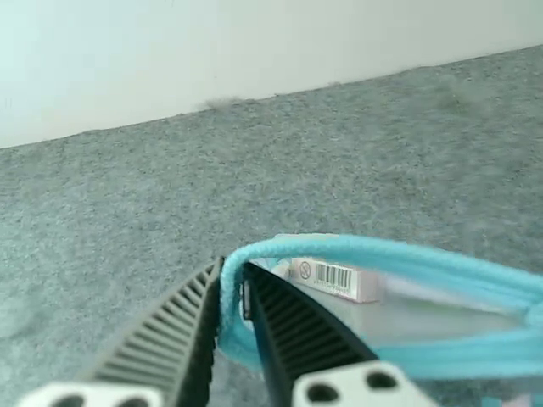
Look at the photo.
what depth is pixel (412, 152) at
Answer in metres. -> 0.401
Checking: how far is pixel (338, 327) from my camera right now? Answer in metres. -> 0.090
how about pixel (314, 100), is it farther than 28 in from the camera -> No.
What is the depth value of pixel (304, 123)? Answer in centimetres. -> 45.3
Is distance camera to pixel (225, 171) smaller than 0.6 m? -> Yes.
